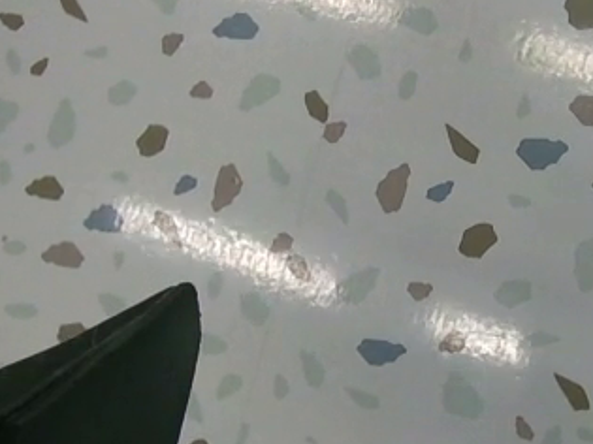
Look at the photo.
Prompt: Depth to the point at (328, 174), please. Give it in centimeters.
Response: 30.4 centimeters

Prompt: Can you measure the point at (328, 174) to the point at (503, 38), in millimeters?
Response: 88 millimeters

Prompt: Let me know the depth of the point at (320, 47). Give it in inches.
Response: 11.9 inches

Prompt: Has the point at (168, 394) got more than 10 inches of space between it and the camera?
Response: no

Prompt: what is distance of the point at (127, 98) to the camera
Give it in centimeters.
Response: 33.3 centimeters

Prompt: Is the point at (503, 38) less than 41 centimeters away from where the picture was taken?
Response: yes

